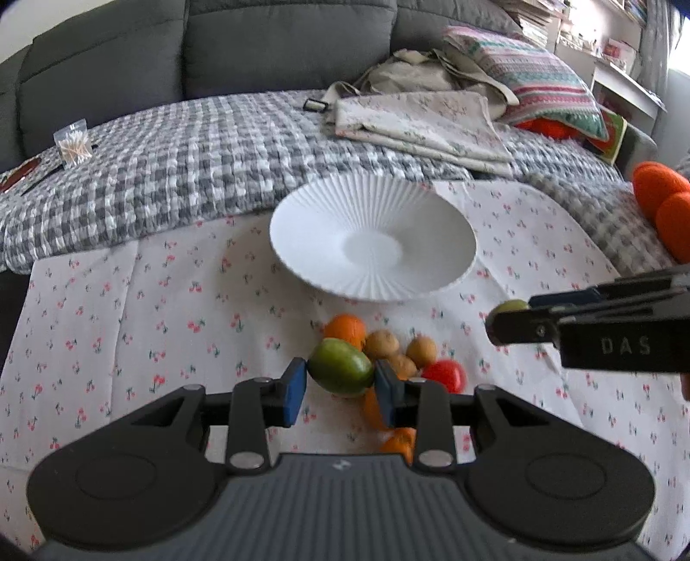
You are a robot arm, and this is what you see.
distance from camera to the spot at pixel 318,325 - 28.0 cm
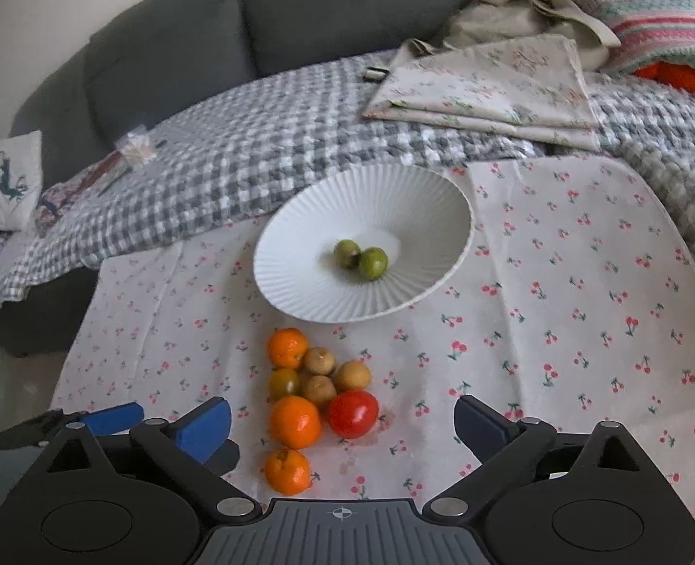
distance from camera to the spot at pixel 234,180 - 47.2 cm
